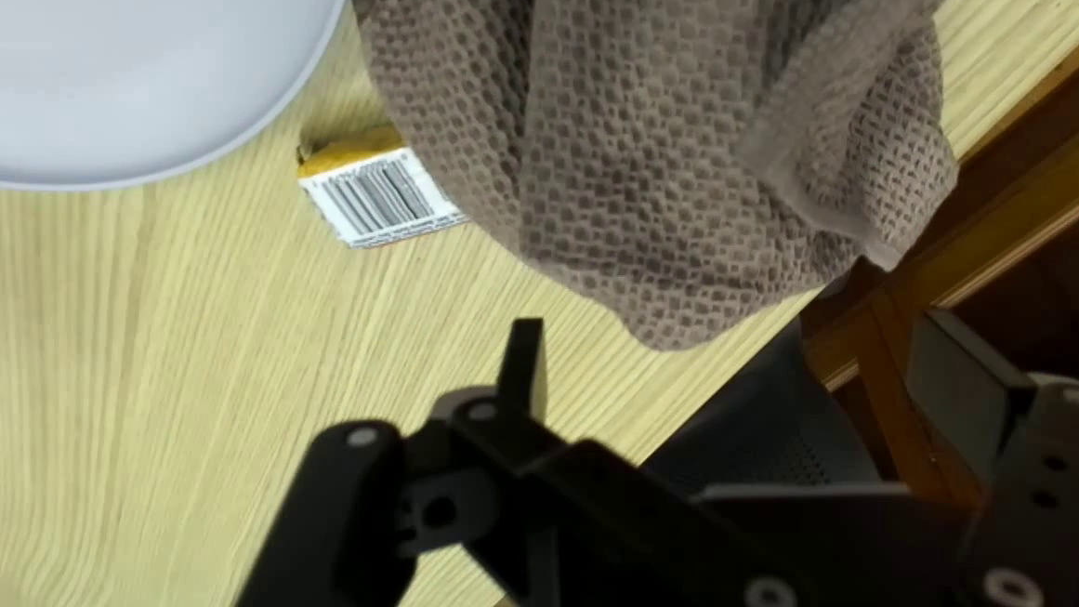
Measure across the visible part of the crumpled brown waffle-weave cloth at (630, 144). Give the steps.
Real size: about 15.5 cm
Endpoints: (409, 144), (950, 144)
Size in the image = 950 - 409 = 541 px
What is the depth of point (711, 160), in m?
0.165
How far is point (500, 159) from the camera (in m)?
0.194
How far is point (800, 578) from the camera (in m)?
0.071
